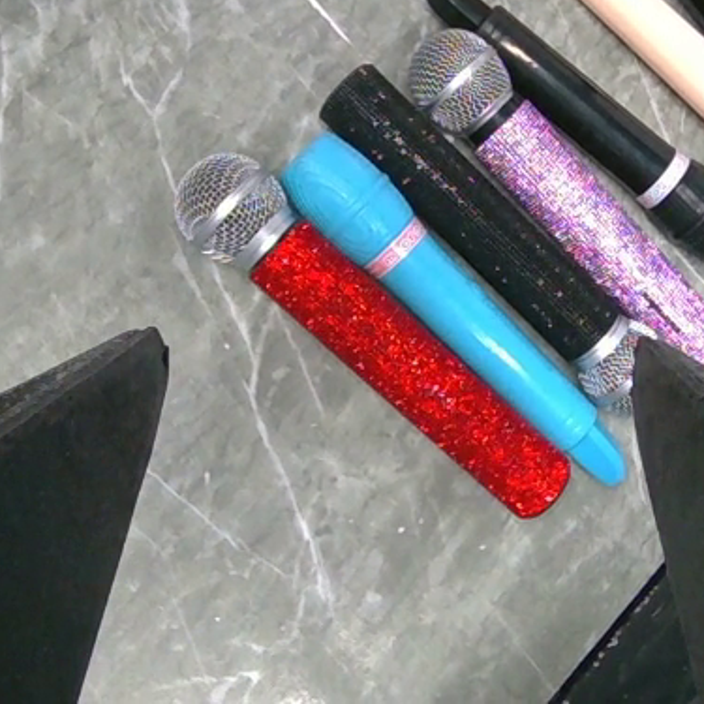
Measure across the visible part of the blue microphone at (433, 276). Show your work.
Real size ≈ 21.6 cm
Edge pixels: (299, 154), (611, 439)
Apparent size = √((611 − 299)² + (439 − 154)²) = 423 px
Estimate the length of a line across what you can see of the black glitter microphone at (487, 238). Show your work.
Real size ≈ 3.8 cm
Edge pixels: (466, 260), (518, 209)
Apparent size = √((518 − 466)² + (260 − 209)²) = 73 px
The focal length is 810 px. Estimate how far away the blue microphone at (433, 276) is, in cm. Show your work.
Depth = focal length × real size ÷ apparent size = 810 × 21.6 ÷ 423 = 41.4 cm
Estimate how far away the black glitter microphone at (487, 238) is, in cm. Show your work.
Depth = focal length × real size ÷ apparent size = 810 × 3.8 ÷ 73 = 42.2 cm
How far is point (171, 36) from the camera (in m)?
0.42
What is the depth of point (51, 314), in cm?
37.7
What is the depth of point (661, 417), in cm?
13.0
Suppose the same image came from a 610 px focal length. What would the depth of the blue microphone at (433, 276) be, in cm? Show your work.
Depth = focal length × real size ÷ apparent size = 610 × 21.6 ÷ 423 = 31.1 cm
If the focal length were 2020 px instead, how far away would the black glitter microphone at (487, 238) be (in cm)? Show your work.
Depth = focal length × real size ÷ apparent size = 2020 × 3.8 ÷ 73 = 105.2 cm
